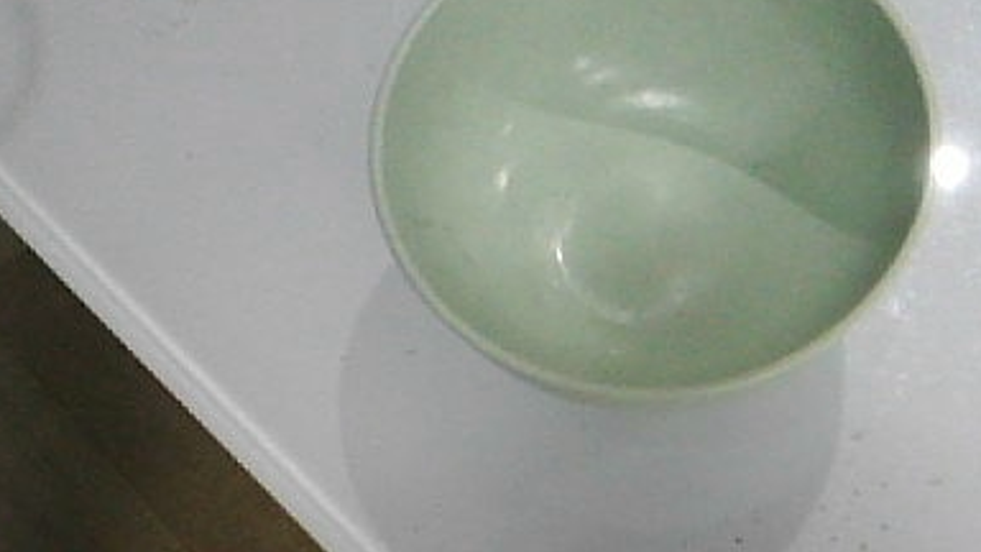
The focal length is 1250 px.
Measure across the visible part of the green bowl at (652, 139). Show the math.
Real size ≈ 12.8 cm
Edges: (374, 152), (926, 152)
Size in the image = 926 - 374 = 552 px
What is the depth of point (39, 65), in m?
0.382
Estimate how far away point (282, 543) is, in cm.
124.2
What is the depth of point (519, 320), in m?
0.322
